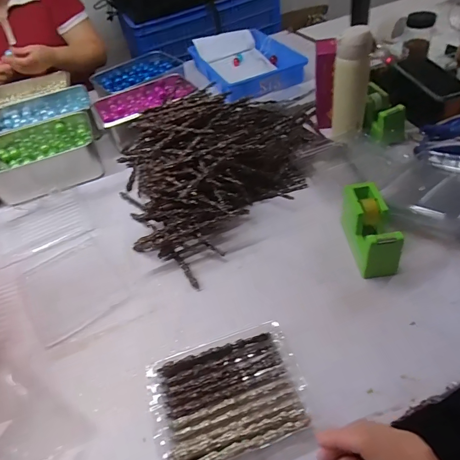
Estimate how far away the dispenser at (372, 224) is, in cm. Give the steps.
Opposite edges: (353, 184), (390, 276)
True span ≈ 15.0 cm
Span in the image = √((390 − 353)² + (276 − 184)²) = 99 px
Focal length ≈ 370 px
Depth = focal length × true span / span in the image = 370 × 15.0 / 99 = 56.1 cm
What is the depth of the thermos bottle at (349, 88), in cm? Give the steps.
Opposite edges: (356, 25), (345, 137)
True span ≈ 22.3 cm
Span in the image = √((356 − 345)² + (137 − 25)²) = 113 px
Depth = focal length × true span / span in the image = 370 × 22.3 / 113 = 73.0 cm
